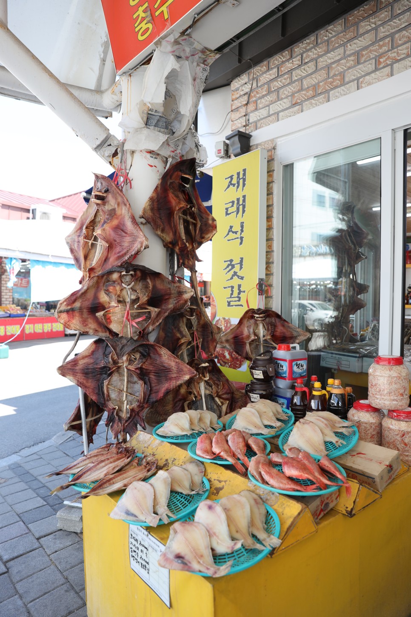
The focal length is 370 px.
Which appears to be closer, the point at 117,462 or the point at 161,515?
the point at 161,515

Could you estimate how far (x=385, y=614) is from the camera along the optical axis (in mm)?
1816

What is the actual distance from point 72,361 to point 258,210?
2.44m

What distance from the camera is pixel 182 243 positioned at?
8.80ft

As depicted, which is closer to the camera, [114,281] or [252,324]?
[114,281]

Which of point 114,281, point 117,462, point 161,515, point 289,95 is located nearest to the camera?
point 161,515

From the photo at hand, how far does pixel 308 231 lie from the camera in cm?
375

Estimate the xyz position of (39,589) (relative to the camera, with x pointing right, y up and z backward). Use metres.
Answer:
(-1.01, -1.71, -2.27)

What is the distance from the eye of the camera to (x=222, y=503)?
4.52 feet

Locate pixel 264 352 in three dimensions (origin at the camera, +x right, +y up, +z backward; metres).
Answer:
(0.49, -0.36, -3.10)

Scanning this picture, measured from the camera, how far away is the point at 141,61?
2502 millimetres

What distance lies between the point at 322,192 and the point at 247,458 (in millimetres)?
2733

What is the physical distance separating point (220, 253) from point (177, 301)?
2.05 meters

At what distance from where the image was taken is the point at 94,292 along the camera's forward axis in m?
2.34

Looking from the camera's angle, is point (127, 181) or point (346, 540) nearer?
point (346, 540)

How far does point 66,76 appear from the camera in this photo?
4.37m

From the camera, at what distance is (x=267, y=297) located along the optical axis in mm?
4004

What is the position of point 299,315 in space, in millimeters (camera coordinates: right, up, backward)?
(973, -70, -3854)

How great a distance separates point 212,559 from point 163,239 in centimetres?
195

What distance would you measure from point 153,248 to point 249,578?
204cm

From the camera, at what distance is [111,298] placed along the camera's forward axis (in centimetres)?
232

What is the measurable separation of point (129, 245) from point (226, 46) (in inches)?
64.6

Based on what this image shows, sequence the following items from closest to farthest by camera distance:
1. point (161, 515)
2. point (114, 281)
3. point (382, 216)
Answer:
point (161, 515)
point (114, 281)
point (382, 216)
